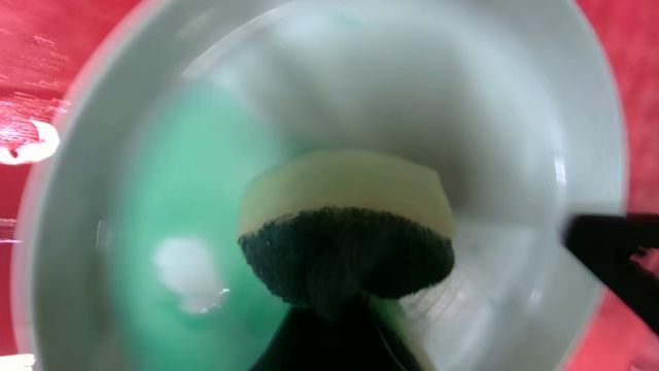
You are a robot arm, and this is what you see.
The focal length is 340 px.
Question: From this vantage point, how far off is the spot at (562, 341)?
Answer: 0.167 m

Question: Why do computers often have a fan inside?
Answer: The fan moves air to carry away heat so the parts don't overheat.

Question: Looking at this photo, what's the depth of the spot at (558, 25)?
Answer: 0.128 m

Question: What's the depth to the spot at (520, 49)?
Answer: 0.120 m

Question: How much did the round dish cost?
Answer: Can't tell from a photo.

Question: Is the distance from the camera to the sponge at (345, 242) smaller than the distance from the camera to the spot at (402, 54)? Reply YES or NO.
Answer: YES

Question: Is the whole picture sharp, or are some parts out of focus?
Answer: Much of it is blurry, especially the black parts near the edges.

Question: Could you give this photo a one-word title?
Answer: Dabbing

